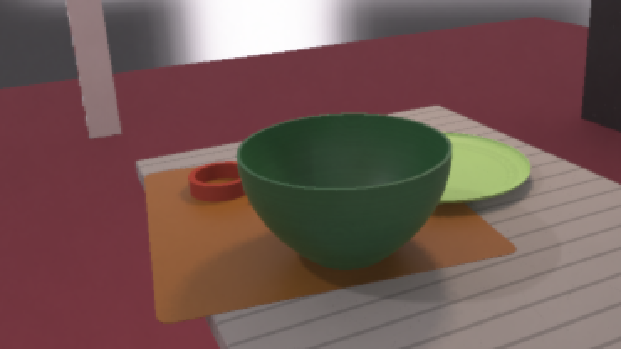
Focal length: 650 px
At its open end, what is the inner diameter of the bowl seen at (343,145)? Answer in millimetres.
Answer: About 235 mm.
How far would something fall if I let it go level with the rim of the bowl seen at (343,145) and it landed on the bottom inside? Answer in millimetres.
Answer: About 123 mm.
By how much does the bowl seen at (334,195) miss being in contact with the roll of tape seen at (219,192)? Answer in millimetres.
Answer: About 119 mm.
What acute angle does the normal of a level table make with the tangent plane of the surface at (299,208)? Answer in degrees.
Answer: About 10°.
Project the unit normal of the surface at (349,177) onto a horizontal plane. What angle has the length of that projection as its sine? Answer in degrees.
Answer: About 57°.
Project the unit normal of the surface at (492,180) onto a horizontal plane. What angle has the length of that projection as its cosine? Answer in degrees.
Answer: About 89°.
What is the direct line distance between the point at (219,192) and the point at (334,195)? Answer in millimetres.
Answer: About 332 mm.
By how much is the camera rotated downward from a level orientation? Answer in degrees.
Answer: About 23°.
